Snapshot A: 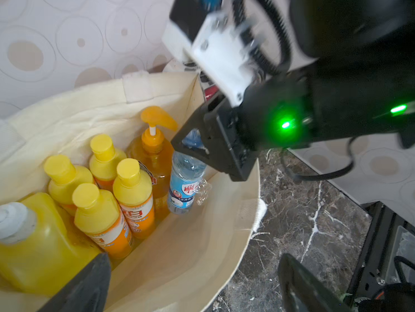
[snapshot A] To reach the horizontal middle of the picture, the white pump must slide right.
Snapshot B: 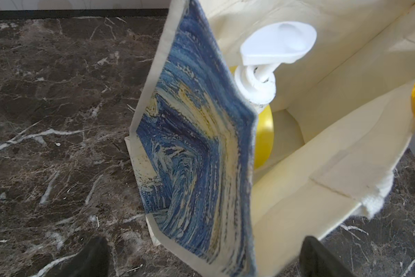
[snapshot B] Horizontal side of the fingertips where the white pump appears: right
